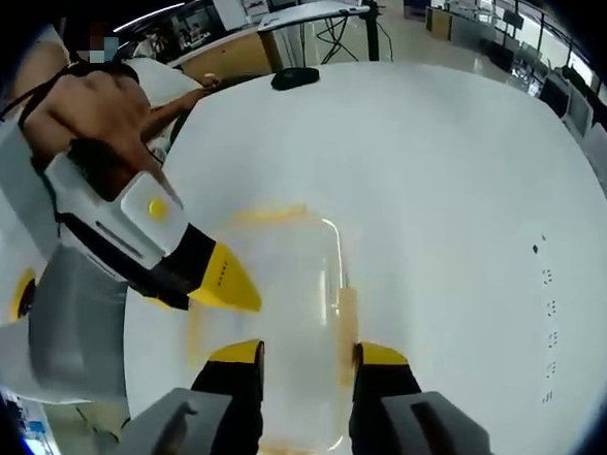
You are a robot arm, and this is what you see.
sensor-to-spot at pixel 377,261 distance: 20 centimetres.
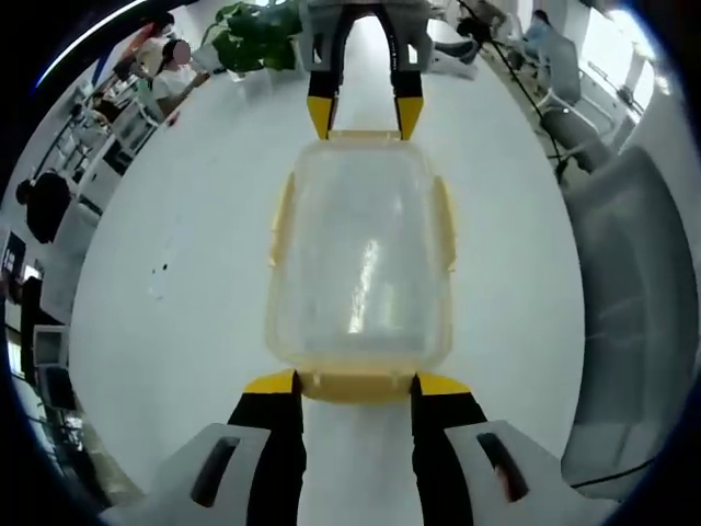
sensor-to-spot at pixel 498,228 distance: 23 centimetres.
